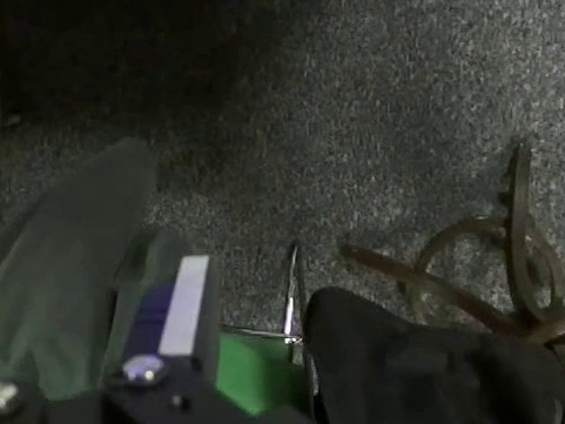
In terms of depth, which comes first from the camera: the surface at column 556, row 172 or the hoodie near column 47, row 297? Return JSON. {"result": "hoodie near column 47, row 297"}
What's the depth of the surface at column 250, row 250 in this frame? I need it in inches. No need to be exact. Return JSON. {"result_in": 59}
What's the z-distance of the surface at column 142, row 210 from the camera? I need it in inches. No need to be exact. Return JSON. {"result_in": 36}
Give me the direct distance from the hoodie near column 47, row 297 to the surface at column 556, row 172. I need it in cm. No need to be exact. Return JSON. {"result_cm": 104}
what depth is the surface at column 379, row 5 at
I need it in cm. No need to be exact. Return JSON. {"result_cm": 141}
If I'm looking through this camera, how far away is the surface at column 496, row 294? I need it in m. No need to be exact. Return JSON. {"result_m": 1.52}
